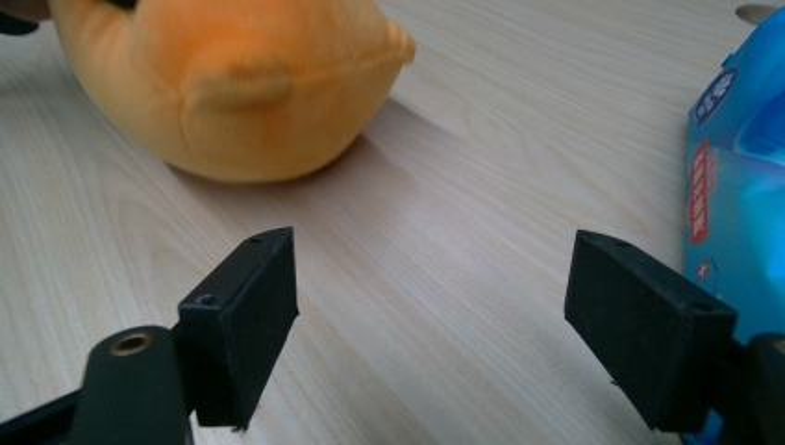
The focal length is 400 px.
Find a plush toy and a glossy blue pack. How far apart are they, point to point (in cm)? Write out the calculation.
Plush toy: pixel (243, 84), depth ≈ 14.2 cm
Glossy blue pack: pixel (734, 247), depth ≈ 12.5 cm
Offset across the image ≈ 16.9 cm
Depth offset = 14.2 − 12.5 = 1.7 cm
Distance = √(offset across the image² + depth offset²) = √(16.9² + 1.7²) = 17.0 cm
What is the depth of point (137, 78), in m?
0.149
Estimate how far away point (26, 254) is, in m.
0.181
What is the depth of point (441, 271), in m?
0.170
